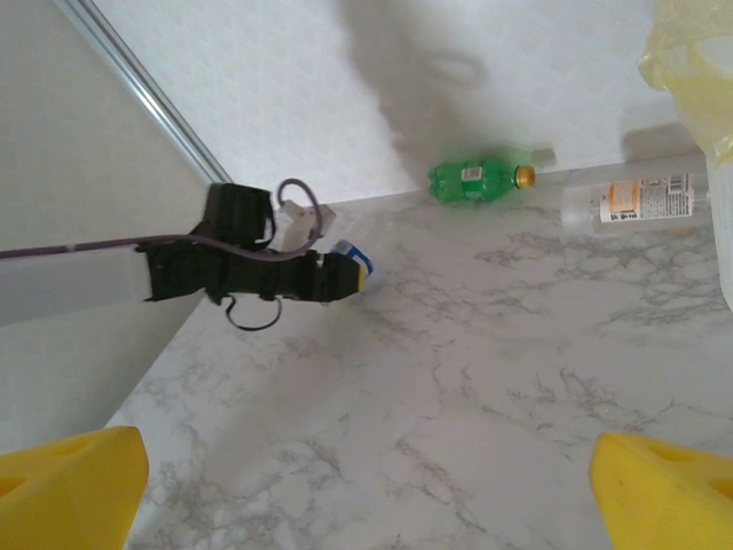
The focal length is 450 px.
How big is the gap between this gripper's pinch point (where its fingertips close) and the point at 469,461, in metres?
0.369

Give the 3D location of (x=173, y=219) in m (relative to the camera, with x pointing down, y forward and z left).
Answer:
(-0.123, 0.931, 0.399)

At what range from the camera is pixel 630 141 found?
57.7 cm

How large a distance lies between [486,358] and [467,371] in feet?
0.083

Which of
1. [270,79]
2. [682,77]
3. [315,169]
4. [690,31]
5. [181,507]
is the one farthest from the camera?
[315,169]

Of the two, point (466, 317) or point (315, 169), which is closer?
point (466, 317)

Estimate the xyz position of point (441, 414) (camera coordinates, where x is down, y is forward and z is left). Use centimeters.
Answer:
(14.1, 47.0, -7.9)

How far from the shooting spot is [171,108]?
89.3cm

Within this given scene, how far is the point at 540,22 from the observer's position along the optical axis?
0.514 m

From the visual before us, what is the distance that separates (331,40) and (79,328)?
63.9cm

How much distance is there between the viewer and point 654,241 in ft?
1.615

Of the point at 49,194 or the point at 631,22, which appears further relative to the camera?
the point at 49,194

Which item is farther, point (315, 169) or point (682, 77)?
point (315, 169)

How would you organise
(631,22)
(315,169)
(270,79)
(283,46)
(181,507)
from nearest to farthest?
(631,22) < (181,507) < (283,46) < (270,79) < (315,169)

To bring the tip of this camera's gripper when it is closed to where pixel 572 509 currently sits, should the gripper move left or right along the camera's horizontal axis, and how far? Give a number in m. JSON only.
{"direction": "right", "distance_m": 0.164}

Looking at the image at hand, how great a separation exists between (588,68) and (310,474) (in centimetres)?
56.8

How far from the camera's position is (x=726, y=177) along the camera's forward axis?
0.972 ft

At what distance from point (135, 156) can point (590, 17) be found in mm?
791

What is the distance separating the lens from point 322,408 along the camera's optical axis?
552 mm

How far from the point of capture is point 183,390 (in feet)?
2.339

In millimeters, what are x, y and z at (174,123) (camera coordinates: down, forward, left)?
(-315, 908, 388)

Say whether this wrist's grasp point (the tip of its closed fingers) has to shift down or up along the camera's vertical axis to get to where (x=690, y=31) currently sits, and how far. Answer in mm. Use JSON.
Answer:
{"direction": "up", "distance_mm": 172}

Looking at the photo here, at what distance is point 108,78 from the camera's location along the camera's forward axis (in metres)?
0.826

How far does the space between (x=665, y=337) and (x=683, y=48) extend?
0.860ft

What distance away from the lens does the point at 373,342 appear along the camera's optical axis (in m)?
0.591

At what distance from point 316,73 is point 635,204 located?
484 mm

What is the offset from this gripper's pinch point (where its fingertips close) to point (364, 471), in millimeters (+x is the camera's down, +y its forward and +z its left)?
(164, 373, 2)
